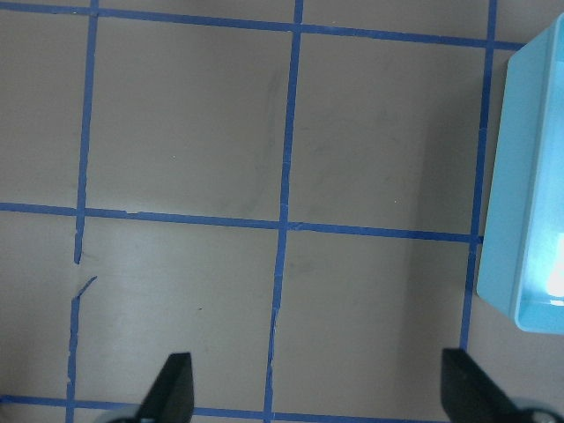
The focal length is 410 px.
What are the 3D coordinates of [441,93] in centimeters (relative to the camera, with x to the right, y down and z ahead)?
(19.3, -14.4, 50.1)

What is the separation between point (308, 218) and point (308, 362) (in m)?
0.180

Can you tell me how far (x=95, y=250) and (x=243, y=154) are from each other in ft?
0.709

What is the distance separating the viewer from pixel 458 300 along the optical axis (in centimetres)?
51.3

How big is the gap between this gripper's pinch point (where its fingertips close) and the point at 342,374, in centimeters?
38.8

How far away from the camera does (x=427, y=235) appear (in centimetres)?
50.9

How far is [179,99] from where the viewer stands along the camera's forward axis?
49.5 cm

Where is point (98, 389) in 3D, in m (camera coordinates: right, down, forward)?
(-0.231, 0.223, 0.510)

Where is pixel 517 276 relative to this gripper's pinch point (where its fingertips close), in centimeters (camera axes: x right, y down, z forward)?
(22.8, 0.9, 25.9)

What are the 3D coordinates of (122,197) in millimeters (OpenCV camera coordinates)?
(-197, -17, 499)

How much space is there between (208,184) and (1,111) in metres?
0.264

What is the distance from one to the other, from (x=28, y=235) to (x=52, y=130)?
0.430 feet

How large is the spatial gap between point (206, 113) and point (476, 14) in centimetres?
35.0

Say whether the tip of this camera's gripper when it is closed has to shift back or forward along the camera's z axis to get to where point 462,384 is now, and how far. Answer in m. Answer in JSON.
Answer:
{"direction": "back", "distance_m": 0.032}

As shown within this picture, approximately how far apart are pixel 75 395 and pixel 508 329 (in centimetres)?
54.9

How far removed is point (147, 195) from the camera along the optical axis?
500mm

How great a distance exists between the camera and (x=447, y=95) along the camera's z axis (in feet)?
1.644

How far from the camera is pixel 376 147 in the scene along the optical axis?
19.78 inches

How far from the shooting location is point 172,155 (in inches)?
19.60

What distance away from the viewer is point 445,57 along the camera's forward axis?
1.637 feet

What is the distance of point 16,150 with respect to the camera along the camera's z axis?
1.621ft

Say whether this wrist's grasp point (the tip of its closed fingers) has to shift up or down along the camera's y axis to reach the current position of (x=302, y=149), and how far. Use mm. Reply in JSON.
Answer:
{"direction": "up", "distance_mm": 134}
